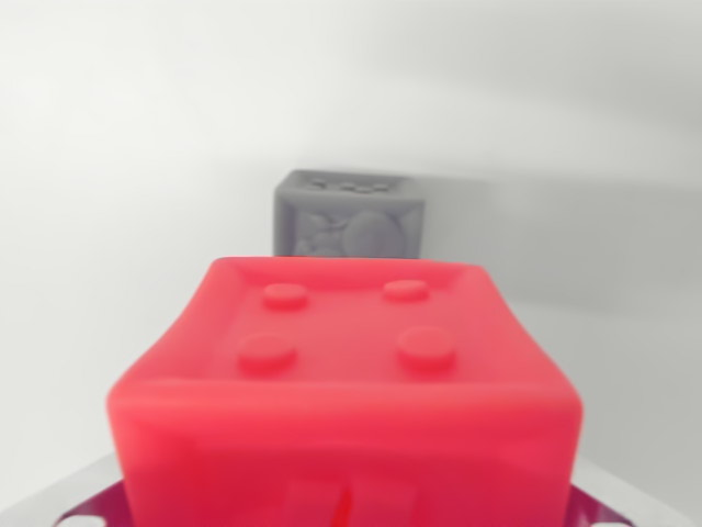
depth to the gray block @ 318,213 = 20 centimetres.
